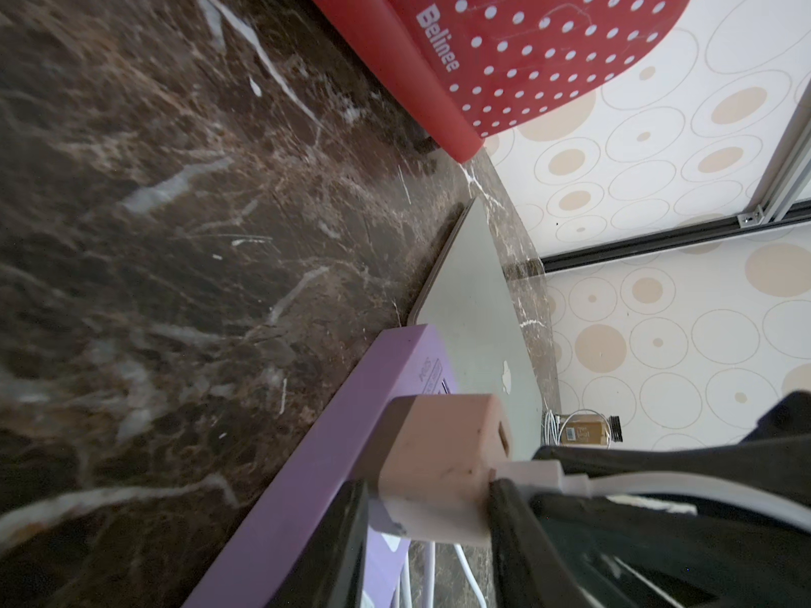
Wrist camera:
Prompt: How far away along the pointing direction is the purple power strip from the gripper fingertips in centimetres? Tell me briefly.
Response: Roughly 6.2 centimetres.

Prompt: Give the lateral move that would center the gripper on the purple power strip. Give it in centimetres. Tell me briefly.
Response: Looks like 0.9 centimetres left.

